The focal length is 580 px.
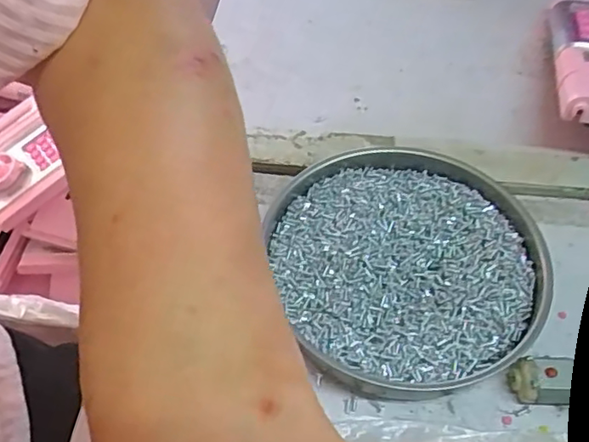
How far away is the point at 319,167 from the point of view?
0.32m

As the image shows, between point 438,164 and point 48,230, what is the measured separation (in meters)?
0.53

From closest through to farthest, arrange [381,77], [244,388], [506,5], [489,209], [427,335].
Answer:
[244,388]
[427,335]
[489,209]
[381,77]
[506,5]

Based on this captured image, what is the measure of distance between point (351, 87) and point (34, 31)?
0.692ft

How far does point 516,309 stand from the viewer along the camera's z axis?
27.0cm

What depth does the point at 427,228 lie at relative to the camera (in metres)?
0.30

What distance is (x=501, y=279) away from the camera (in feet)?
0.92

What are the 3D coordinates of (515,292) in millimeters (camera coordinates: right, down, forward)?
(104, 34, 276)

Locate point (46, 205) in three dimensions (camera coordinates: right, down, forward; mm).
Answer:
(-294, -19, 692)

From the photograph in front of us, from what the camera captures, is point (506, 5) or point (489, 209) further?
point (506, 5)

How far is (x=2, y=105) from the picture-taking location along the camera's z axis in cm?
86.8

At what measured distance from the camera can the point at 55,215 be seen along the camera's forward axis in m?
0.70

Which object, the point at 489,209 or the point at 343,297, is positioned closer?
the point at 343,297

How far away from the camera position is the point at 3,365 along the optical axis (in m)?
0.33

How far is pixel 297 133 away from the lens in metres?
0.35

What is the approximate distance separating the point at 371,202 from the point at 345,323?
6.9cm

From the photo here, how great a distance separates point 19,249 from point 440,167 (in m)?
0.60

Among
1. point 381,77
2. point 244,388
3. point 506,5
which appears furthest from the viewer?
point 506,5

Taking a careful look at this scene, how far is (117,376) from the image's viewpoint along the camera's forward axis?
14.2 cm

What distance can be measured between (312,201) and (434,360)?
4.09 inches

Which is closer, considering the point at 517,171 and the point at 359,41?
the point at 517,171

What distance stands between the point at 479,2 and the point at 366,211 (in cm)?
24.0

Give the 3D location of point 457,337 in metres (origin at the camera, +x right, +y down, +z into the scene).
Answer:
(0.074, 0.053, 0.263)
